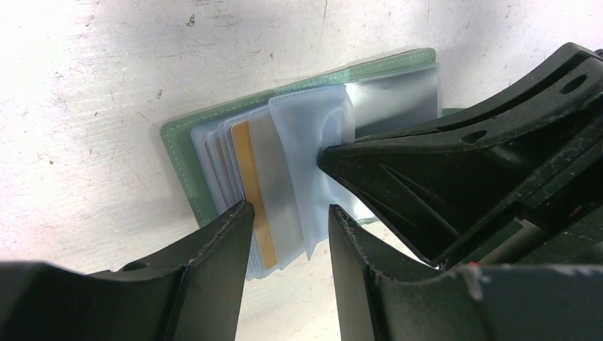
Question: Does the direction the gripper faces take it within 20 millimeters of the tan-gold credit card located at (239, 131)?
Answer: No

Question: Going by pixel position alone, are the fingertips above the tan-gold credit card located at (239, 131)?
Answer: No

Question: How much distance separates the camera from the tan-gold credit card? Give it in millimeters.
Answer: 145 millimeters

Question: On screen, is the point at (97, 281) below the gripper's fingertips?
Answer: Yes

